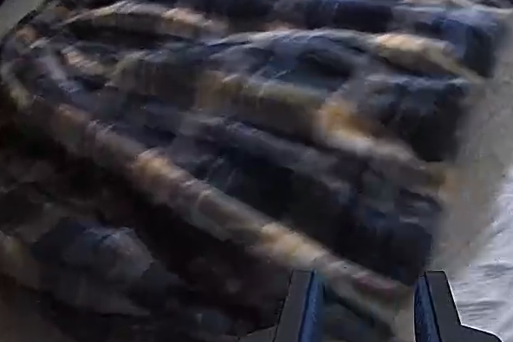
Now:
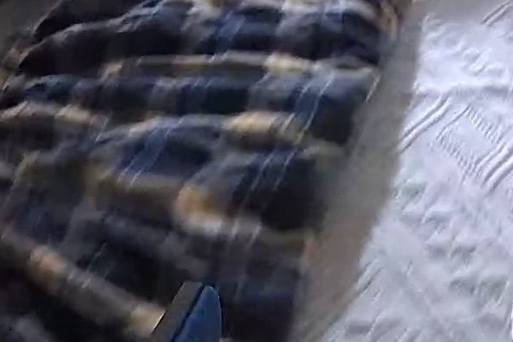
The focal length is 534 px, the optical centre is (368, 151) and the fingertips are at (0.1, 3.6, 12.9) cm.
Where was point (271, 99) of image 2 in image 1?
[416, 22]
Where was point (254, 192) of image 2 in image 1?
[403, 114]
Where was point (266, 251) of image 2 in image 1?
[411, 178]
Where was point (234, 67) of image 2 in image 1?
out of view
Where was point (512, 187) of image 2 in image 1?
out of view
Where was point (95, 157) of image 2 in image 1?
[215, 60]
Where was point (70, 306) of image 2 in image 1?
[183, 217]
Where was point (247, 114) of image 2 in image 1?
[391, 34]
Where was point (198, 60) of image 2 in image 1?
out of view
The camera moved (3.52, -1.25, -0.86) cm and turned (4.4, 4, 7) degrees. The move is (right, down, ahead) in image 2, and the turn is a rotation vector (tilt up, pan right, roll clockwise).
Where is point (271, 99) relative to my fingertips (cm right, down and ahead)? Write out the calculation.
Match in image 1: (416, 22)
Lens distortion: small
Corrected for the turn = (416, 22) rotated by (-4.4, -4, -7) degrees = (365, 62)
Parallax in x = 365 - 271 = 94 px
Pixels from centre = 365 - 368 = -3 px
Depth = (focal length * move right - pixels from centre * move ahead) / parallax = (534 * 3.52 - (-3) * (-0.86)) / 94 = (1879.68 - 2.58) / 94 = 1877.1 / 94 = 20.0 cm
Right of the camera = (x - centre x) * depth / focal length = (271 - 368) * 20.0 / 534 = -3.6 cm
Down from the camera = (y - centre y) * depth / focal length = (99 - 151) * 20.0 / 534 = -1.9 cm
Offset = (right, down, depth) - fingertips = (-3.6, -1.9, 20.0) - (0.1, 3.6, 12.9) = (-3.7, -5.5, 7.1) cm
If I closed now, would that point be between the fingertips? no
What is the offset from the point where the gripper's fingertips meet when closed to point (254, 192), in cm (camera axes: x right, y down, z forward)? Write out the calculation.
Match in image 1: (403, 114)
Lens distortion: small
Corrected for the turn = (403, 114) rotated by (-4.4, -4, -7) degrees = (363, 153)
Parallax in x = 363 - 254 = 109 px
Pixels from centre = 363 - 368 = -5 px
Depth = (focal length * move right - pixels from centre * move ahead) / parallax = (534 * 3.52 - (-5) * (-0.86)) / 109 = (1879.68 - 4.3) / 109 = 1875.38 / 109 = 17.2 cm
Right of the camera = (x - centre x) * depth / focal length = (254 - 368) * 17.2 / 534 = -3.7 cm
Down from the camera = (y - centre y) * depth / focal length = (192 - 151) * 17.2 / 534 = 1.3 cm
Offset = (right, down, depth) - fingertips = (-3.7, 1.3, 17.2) - (0.1, 3.6, 12.9) = (-3.8, -2.3, 4.3) cm
If I closed now, would that point be between the fingertips? no
